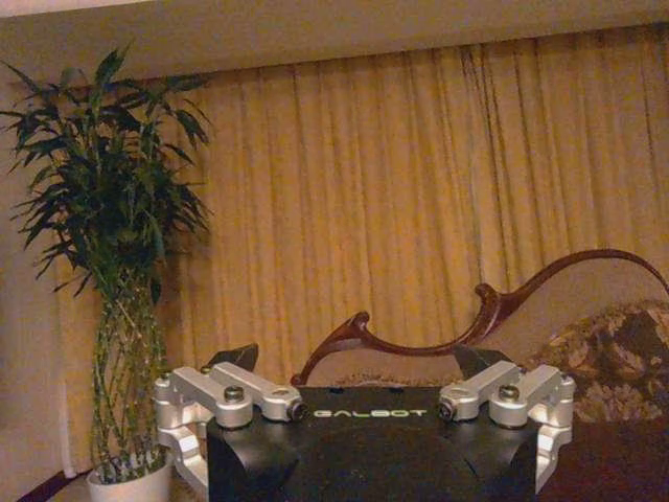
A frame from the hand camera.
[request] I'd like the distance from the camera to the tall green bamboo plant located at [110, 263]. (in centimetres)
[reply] around 171.6 centimetres
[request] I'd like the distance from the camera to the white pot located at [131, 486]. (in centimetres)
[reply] around 162.8 centimetres
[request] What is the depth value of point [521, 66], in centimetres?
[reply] around 241.5 centimetres
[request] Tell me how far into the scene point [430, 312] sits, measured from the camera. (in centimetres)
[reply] around 238.7 centimetres
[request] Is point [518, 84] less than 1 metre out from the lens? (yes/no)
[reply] no
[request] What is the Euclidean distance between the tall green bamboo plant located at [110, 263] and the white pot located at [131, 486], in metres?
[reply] around 0.906 metres
